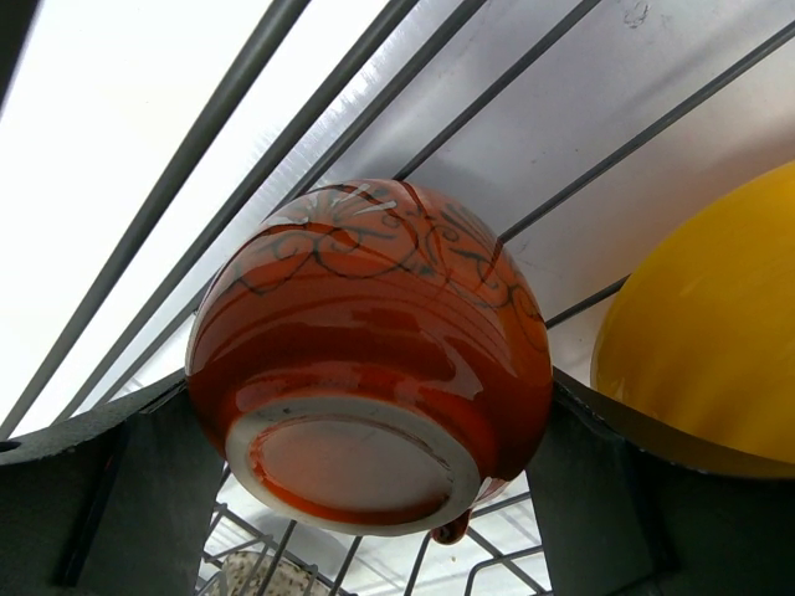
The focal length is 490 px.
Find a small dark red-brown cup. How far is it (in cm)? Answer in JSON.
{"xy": [373, 335], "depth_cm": 8.9}
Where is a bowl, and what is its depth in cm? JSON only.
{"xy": [714, 335], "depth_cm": 10.5}
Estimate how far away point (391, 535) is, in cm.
12.3
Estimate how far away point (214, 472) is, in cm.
12.5
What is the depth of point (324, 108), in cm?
14.2
